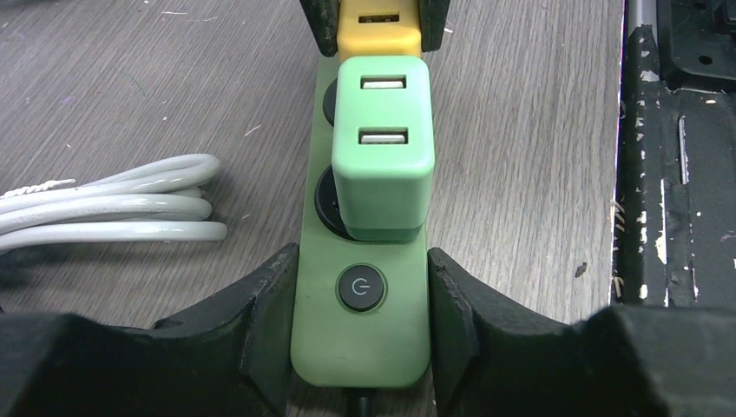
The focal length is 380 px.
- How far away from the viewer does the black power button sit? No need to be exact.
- 12 cm
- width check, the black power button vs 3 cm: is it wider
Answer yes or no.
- no
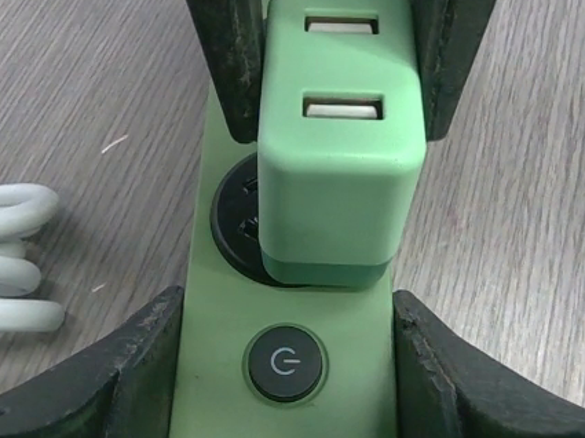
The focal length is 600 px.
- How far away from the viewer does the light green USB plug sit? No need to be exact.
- 9 cm
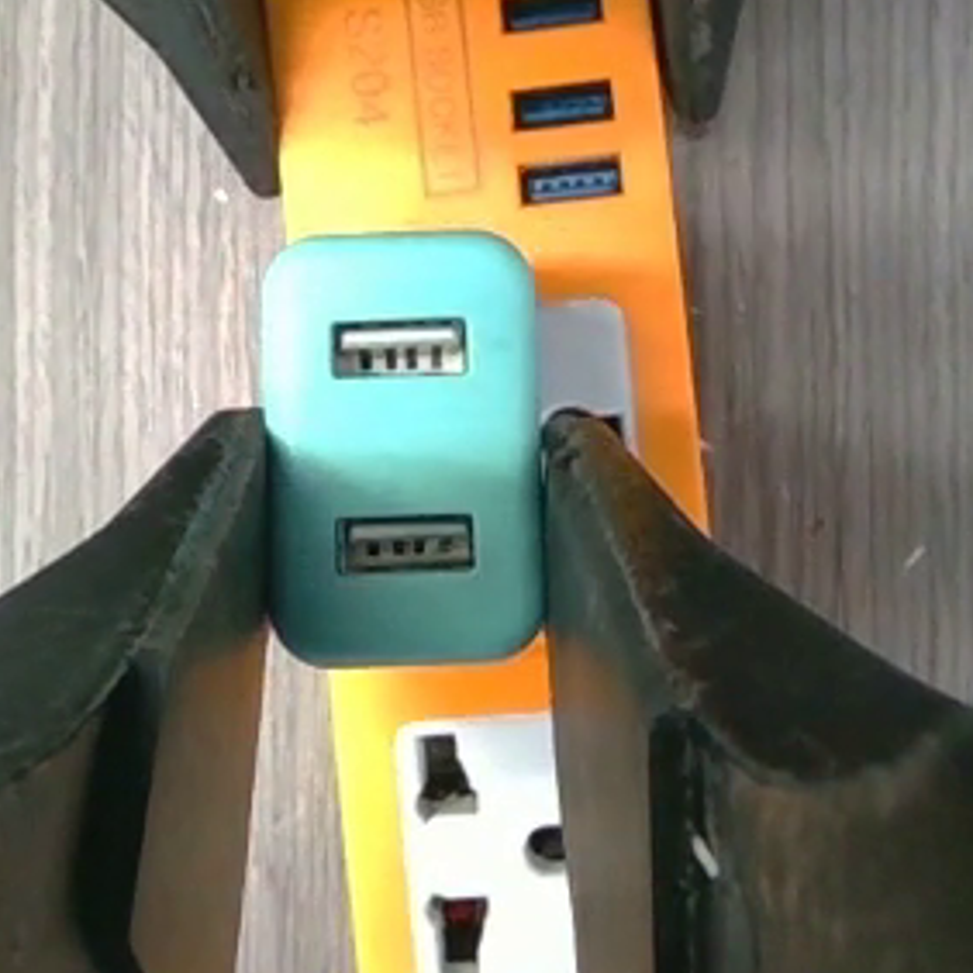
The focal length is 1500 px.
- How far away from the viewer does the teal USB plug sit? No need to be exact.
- 14 cm
